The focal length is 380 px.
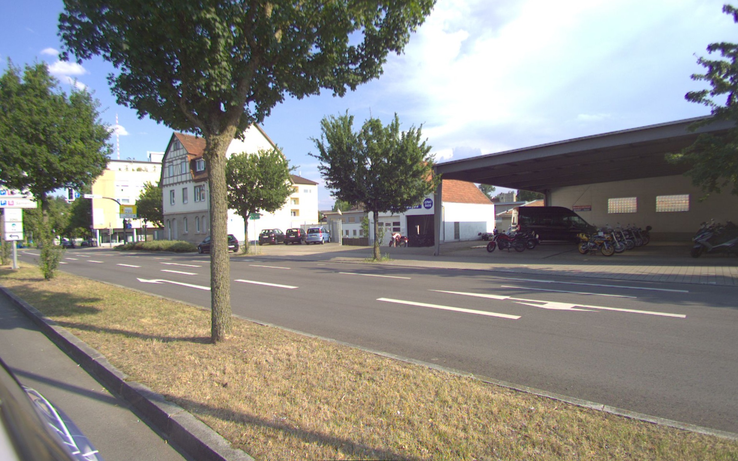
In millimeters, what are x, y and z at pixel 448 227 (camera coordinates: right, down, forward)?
(7225, -143, 32573)

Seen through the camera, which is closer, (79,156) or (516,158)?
(79,156)

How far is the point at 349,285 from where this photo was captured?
1101 cm

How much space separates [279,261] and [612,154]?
18169mm

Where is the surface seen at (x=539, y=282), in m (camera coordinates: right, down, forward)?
(4.97, 1.47, 10.81)

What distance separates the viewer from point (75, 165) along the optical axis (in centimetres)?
1167

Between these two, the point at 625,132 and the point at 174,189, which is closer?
the point at 625,132

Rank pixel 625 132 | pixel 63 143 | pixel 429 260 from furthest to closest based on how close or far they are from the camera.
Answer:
pixel 429 260 > pixel 625 132 > pixel 63 143

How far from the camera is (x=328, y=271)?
607 inches

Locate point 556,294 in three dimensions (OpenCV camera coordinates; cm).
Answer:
(450, 146, 893)

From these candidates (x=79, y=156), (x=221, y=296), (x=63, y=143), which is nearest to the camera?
(x=221, y=296)

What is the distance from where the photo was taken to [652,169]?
24.2 m

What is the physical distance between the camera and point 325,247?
1267 inches

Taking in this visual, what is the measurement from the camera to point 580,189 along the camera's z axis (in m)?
33.9

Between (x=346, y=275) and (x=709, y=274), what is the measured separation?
11.0 metres

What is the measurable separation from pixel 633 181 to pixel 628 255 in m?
17.2

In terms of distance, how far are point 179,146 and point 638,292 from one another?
135 feet

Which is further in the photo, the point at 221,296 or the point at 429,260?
the point at 429,260

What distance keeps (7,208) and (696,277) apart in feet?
85.2

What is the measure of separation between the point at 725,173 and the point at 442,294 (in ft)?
29.2

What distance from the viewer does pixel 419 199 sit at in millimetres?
18261

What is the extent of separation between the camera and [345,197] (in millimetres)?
19673

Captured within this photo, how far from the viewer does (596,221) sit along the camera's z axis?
108 feet
